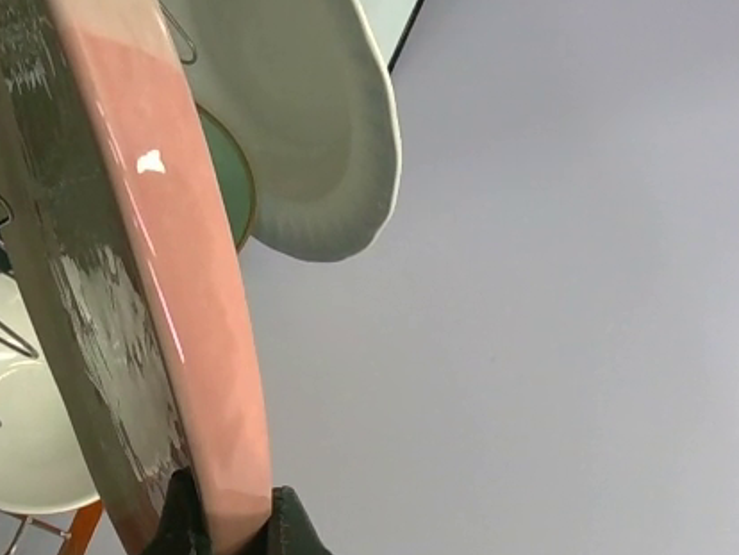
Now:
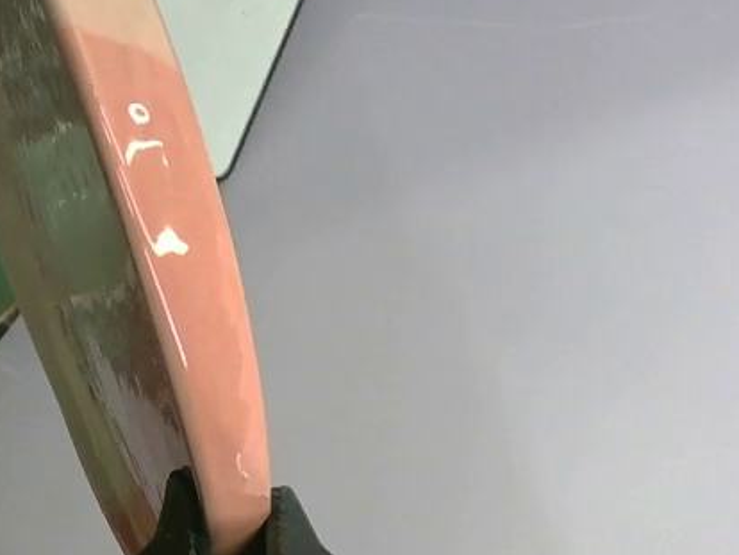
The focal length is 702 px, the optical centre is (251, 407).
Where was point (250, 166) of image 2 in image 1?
[408, 83]
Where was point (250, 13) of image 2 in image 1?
out of view
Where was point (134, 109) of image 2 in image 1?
moved
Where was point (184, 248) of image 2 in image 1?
moved
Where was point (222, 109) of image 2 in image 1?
[379, 3]
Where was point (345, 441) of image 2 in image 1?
[534, 444]
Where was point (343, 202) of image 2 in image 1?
[533, 129]
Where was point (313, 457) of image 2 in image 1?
[491, 464]
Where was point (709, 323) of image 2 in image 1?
out of view
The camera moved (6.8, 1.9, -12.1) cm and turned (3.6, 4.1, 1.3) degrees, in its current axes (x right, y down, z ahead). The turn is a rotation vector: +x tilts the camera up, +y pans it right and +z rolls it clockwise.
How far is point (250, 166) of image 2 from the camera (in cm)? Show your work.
In image 1: (408, 83)
Lens distortion: small
With the camera's turn undone = (408, 83) rotated by (-3.6, -4.1, -1.3) degrees = (346, 136)
Shift in x = 346 - 250 = 96 px
Pixels from centre = 346 - 251 = 95 px
Depth = (focal length × move right - pixels from centre × move ahead) / shift = (702 × 6.8 - 95 × (-12.1)) / 96 = (4773.6 - (-1149.5)) / 96 = 5923.1 / 96 = 61.7 cm
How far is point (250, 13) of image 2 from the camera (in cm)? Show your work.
In image 1: out of view, so can't triangulate
Depth by eye ≈ 57.2 cm
